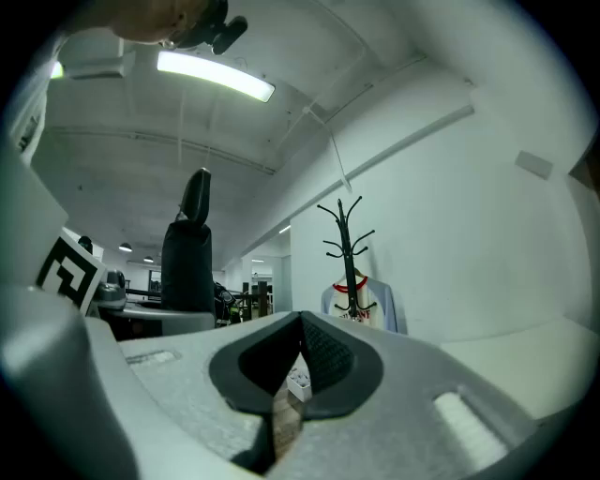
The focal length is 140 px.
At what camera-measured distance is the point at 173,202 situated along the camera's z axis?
3381 mm

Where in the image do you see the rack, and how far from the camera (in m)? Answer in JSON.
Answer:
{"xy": [349, 248], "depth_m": 0.861}

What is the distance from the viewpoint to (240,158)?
2522 mm

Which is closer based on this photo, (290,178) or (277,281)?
(290,178)

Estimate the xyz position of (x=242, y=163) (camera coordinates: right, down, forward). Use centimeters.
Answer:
(-121.3, -157.4, 261.0)

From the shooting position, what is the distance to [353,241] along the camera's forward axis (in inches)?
47.40

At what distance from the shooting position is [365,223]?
1.14 metres

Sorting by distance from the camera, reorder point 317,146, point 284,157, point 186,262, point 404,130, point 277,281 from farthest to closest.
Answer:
point 277,281
point 284,157
point 317,146
point 404,130
point 186,262

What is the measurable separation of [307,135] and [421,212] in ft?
6.92

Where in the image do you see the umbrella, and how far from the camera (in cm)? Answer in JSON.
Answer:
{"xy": [187, 253], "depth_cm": 14.4}

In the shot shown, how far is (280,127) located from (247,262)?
4231 millimetres

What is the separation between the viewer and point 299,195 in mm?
1965

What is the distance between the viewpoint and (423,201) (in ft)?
2.55

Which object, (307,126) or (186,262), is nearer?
(186,262)

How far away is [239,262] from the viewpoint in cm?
504.4

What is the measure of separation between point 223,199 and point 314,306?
3.86m

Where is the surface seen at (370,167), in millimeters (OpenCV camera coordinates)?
(648, -670, 1154)

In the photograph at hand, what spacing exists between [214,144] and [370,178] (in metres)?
2.72

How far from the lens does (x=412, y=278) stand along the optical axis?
77.8 cm
